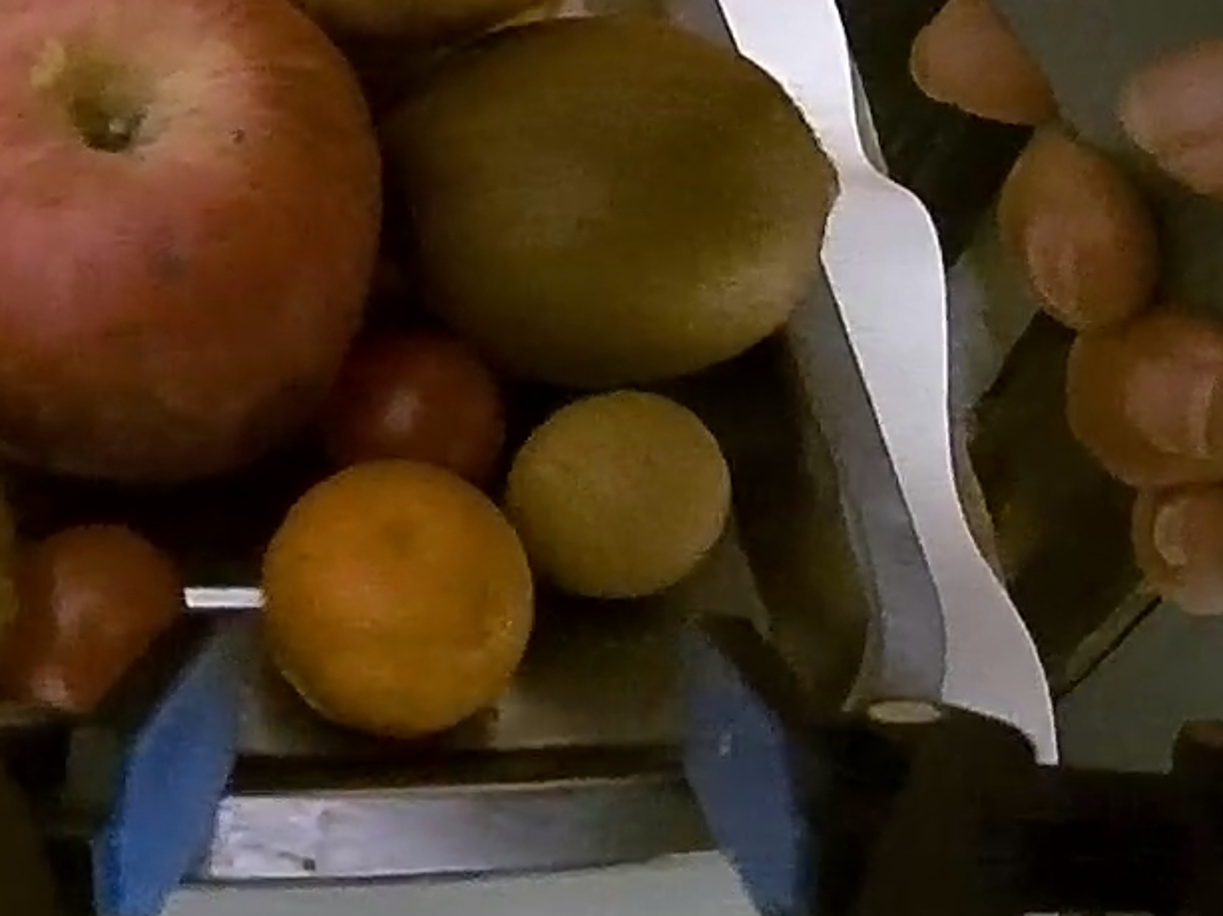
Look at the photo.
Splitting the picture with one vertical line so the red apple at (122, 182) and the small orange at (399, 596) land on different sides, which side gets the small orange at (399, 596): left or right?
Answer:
Right.
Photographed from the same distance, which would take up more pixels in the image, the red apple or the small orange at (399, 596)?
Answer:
The red apple.
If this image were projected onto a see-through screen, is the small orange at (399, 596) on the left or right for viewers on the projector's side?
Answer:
Left.
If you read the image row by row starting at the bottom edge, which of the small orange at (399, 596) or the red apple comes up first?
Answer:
The small orange.
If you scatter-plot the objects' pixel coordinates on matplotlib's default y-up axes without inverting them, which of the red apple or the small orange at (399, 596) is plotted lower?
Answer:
The red apple.
